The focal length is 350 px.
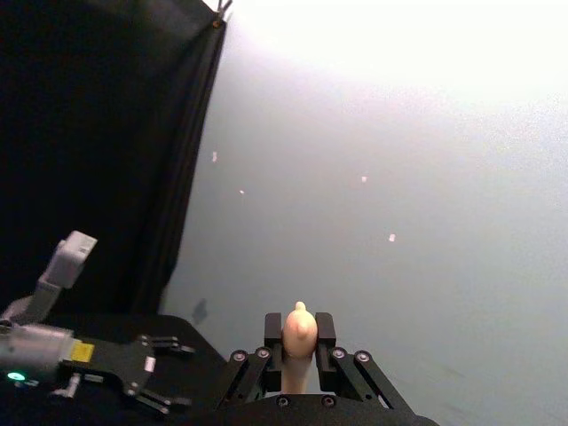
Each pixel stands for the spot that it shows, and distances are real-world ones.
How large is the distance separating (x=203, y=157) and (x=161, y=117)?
0.164 m

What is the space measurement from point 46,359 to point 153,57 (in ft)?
2.797

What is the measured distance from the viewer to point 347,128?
24.67 inches

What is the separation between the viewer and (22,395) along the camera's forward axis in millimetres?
495

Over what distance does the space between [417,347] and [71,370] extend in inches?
16.50

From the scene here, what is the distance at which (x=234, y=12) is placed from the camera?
1.039 metres

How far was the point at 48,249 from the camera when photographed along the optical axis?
0.895 meters

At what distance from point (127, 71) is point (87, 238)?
2.476 feet

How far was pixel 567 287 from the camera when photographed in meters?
0.358

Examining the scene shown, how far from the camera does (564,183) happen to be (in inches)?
14.74

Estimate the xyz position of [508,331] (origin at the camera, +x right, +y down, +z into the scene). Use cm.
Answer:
(25.5, 13.3, 39.0)

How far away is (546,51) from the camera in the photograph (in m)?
0.409

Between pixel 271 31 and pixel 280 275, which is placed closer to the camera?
pixel 280 275

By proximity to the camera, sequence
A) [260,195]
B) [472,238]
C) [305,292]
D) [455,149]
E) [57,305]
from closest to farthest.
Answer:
[472,238] → [455,149] → [305,292] → [260,195] → [57,305]

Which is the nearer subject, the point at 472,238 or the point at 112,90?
the point at 472,238

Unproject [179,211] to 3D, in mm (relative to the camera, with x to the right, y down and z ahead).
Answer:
(-303, -5, 1035)

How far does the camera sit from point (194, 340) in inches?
32.37

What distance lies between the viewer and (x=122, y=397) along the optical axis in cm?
38.4

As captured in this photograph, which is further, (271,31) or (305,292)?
(271,31)

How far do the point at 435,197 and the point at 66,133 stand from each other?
876 millimetres

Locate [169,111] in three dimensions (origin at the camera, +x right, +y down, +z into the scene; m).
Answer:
(-0.331, -0.299, 1.020)

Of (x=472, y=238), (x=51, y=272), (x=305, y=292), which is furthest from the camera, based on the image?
(x=305, y=292)

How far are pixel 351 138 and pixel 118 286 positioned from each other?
2.622ft
